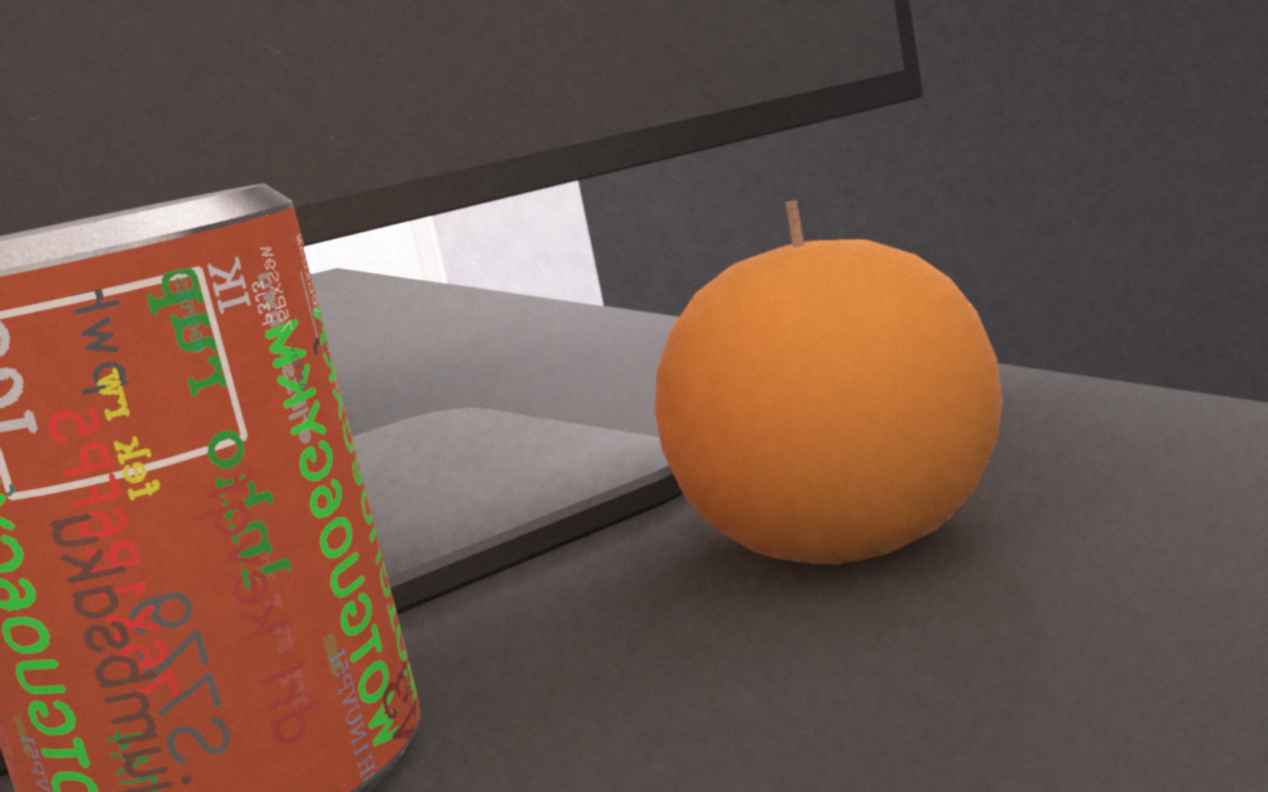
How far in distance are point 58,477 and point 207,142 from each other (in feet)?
0.622

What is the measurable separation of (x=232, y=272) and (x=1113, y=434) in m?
0.242

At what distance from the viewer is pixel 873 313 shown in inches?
10.95

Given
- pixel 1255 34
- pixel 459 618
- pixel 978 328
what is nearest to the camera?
pixel 978 328

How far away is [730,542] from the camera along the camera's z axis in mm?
339

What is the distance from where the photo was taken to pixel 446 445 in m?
0.458

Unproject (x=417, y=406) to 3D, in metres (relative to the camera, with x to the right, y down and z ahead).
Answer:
(-0.094, 0.004, 0.586)

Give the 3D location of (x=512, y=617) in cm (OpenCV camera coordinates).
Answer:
(-2.9, 5.2, 31.9)

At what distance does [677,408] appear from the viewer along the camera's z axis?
0.294 meters

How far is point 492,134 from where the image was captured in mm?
429

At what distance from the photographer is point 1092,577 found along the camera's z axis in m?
0.276

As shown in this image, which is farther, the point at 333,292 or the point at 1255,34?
the point at 333,292

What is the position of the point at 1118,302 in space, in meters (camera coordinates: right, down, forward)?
(0.284, -0.055, 0.794)

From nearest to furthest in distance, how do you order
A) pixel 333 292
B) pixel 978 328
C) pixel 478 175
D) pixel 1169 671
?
pixel 1169 671 < pixel 978 328 < pixel 478 175 < pixel 333 292

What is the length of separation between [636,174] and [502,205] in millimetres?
2298

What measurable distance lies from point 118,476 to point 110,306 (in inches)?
1.05

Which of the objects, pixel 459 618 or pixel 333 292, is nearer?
pixel 459 618

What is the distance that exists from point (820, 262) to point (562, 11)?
0.191 meters

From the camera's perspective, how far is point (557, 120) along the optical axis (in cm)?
44.2

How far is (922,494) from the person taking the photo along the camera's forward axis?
0.283m

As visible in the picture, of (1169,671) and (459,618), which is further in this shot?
(459,618)

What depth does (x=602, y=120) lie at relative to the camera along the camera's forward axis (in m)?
0.452

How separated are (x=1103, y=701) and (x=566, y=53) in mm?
289
